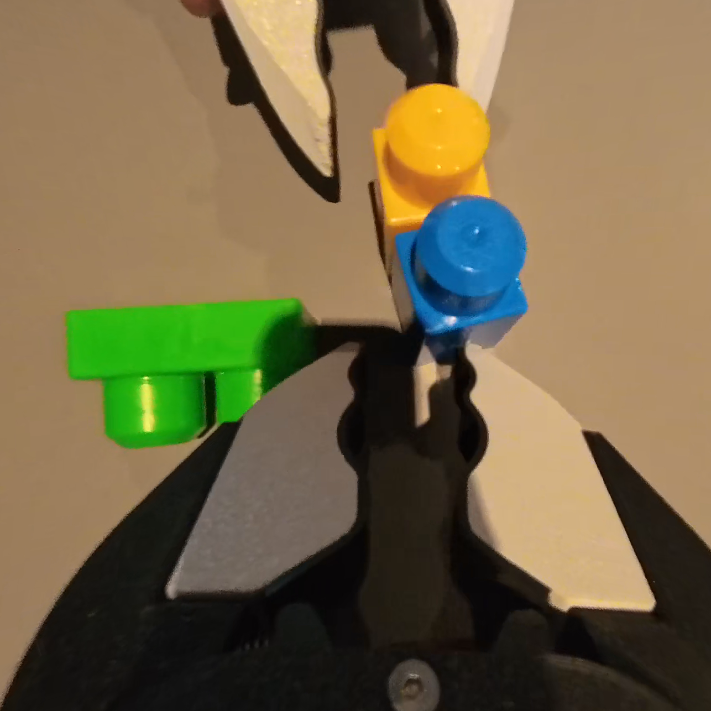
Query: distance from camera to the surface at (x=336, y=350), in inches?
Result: 4.7
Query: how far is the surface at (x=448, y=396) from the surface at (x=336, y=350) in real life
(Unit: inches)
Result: 2.1
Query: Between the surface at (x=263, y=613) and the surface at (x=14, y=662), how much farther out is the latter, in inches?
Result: 3.2
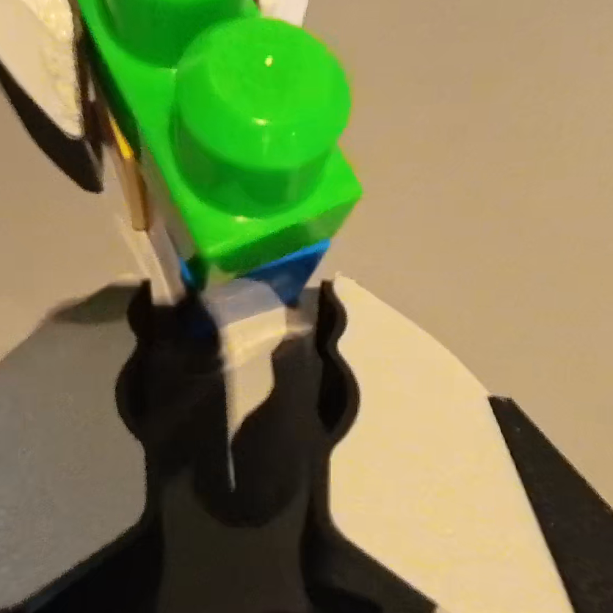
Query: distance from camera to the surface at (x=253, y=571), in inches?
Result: 5.4
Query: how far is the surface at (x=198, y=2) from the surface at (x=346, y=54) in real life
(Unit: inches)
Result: 3.9
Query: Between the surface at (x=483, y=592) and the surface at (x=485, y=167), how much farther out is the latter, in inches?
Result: 4.6
